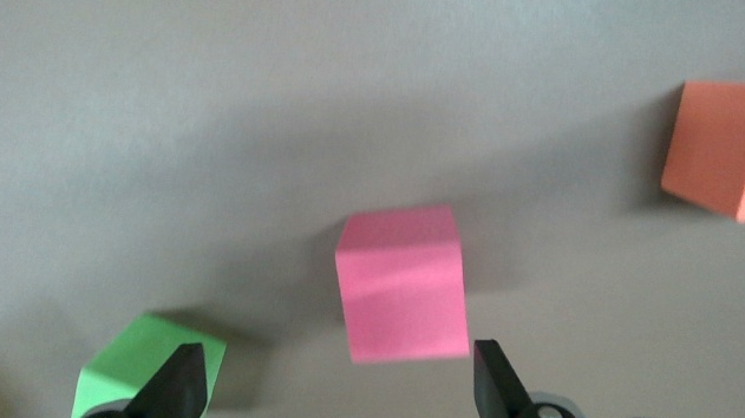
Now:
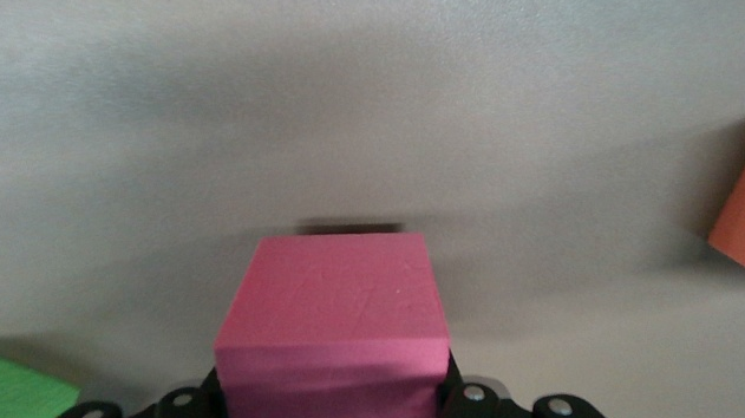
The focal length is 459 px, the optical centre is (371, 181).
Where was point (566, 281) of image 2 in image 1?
[559, 229]
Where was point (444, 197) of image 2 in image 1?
[461, 177]
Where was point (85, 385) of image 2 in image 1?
[230, 341]
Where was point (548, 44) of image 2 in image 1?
[514, 66]
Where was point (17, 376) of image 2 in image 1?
[187, 335]
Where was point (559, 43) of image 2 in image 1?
[521, 64]
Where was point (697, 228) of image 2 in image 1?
[649, 178]
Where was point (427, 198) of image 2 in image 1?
[450, 179]
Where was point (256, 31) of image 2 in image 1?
[326, 85]
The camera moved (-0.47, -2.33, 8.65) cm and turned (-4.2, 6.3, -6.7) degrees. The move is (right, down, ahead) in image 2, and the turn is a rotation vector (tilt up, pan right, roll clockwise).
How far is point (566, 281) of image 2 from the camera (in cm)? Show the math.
Match in image 1: (559, 229)
Lens distortion: small
Corrected for the turn = (559, 229) rotated by (4.2, -6.3, 6.7) degrees = (497, 212)
Parallax in x = 497 - 566 = -69 px
Pixels from centre = 497 - 371 = 126 px
Depth = (focal length × move right - pixels from centre × move ahead) / parallax = (459 × (-0.47) - 126 × 8.65) / (-69) = (-215.73 - 1089.9) / (-69) = -1305.63 / (-69) = 18.9 cm
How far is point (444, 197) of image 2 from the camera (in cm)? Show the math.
Match in image 1: (461, 177)
Lens distortion: small
Corrected for the turn = (461, 177) rotated by (4.2, -6.3, 6.7) degrees = (412, 151)
Parallax in y = 151 - 197 = -46 px
Pixels from centre = 151 - 181 = -30 px
Depth = (focal length × move down - pixels from centre × move ahead) / parallax = (459 × (-2.33) - (-30) × 8.65) / (-46) = (-1069.47 - (-259.5)) / (-46) = -809.97 / (-46) = 17.6 cm
